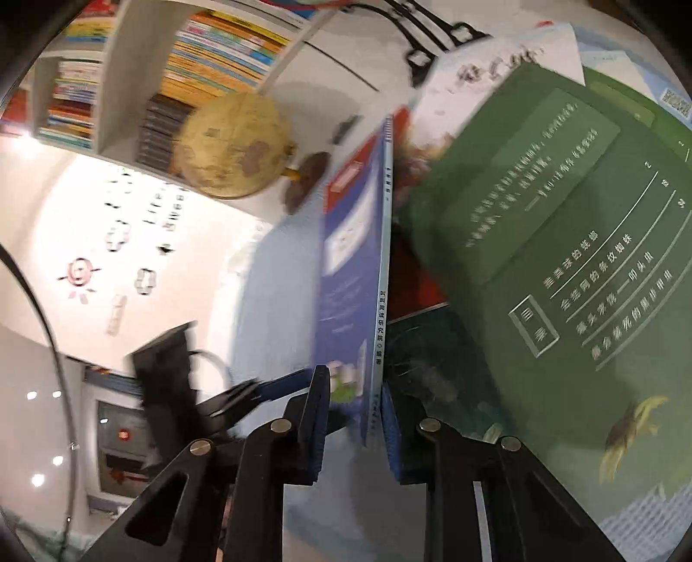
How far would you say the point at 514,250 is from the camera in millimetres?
111

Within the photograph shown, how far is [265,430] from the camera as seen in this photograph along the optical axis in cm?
7.6

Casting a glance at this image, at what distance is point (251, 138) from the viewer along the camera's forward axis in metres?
0.31

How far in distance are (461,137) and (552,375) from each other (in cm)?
15.0

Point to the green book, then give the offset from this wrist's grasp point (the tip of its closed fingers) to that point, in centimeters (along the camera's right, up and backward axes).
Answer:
[562,268], offset (9.5, 5.4, 3.8)

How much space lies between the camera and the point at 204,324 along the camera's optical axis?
156.3 centimetres

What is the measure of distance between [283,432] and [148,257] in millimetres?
1892

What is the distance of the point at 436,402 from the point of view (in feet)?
0.49

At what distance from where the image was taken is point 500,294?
0.378 feet

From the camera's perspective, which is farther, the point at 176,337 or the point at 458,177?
the point at 176,337

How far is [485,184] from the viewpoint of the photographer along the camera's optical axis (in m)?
0.12

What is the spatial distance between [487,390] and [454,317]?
1.86 inches

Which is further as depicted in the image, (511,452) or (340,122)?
(340,122)

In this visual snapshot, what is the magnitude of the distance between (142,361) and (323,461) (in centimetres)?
18.2

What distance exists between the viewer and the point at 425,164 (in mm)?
180

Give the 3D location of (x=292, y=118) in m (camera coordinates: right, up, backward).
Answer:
(-0.116, 0.388, -0.441)

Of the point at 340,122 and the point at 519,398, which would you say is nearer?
the point at 519,398

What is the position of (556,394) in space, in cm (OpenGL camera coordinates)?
(9.1, -3.9, -8.7)
